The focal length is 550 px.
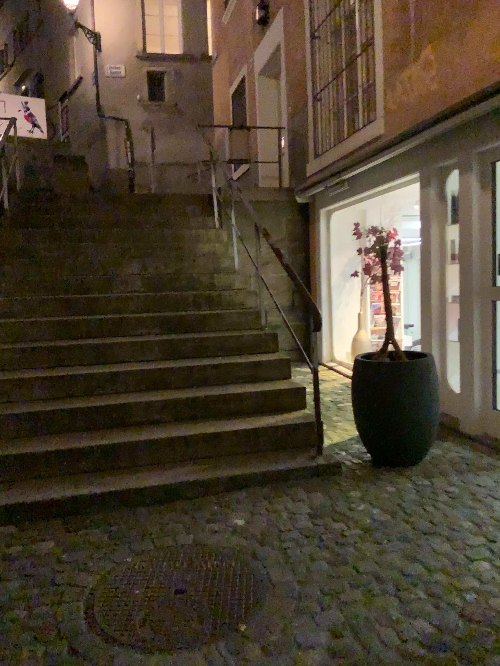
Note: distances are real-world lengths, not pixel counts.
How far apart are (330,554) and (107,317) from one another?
2.77 metres

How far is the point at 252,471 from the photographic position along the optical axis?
10.7 feet

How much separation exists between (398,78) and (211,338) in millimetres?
2616

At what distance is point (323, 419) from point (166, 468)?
1.65m

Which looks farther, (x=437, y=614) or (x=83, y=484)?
(x=83, y=484)

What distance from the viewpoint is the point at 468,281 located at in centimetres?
393

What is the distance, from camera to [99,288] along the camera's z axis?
190 inches

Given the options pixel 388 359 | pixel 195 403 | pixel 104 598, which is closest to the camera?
pixel 104 598

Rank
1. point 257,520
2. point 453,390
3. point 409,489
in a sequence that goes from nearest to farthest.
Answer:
point 257,520
point 409,489
point 453,390

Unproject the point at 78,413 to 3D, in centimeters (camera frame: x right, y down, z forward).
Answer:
(-110, 57, 355)

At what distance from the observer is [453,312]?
429 cm

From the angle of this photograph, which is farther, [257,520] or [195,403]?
[195,403]

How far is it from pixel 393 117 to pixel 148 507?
353 centimetres

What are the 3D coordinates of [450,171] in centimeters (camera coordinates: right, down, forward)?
(147, -113, 403)

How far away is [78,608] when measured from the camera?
6.97 feet

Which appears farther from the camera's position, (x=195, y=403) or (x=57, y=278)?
(x=57, y=278)

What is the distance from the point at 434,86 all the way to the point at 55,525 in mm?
3862

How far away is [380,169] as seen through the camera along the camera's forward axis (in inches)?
187

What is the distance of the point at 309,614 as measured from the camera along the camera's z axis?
205cm

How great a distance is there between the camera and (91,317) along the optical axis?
446 centimetres

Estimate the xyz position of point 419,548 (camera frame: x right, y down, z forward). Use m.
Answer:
(0.75, 0.98, 2.43)

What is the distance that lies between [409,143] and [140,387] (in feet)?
9.05

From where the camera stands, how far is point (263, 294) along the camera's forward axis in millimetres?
4590
